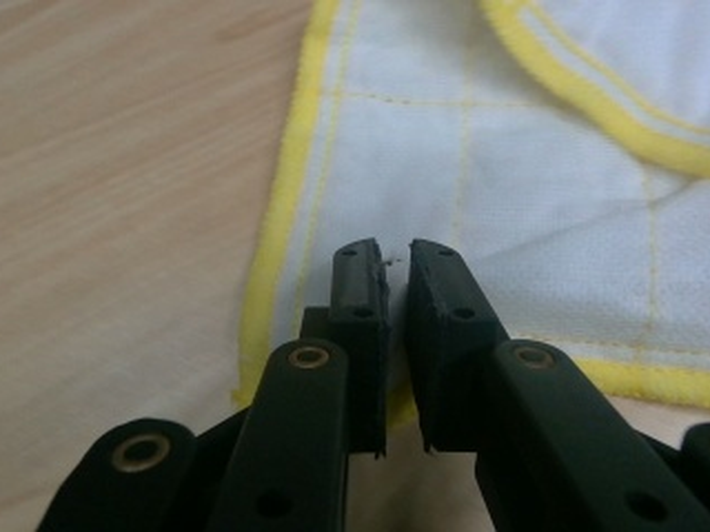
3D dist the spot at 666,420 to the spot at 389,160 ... 80mm
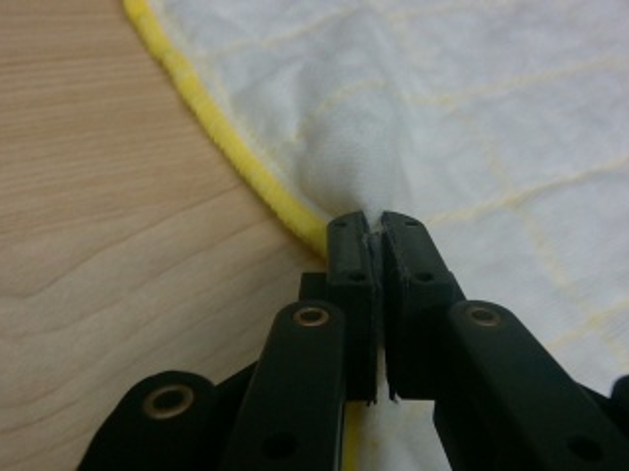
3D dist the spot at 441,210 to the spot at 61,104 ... 122mm
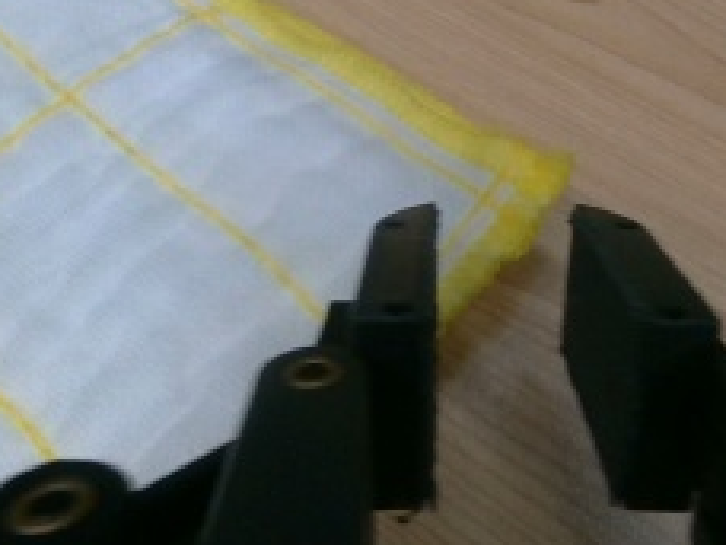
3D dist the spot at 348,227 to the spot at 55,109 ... 68mm
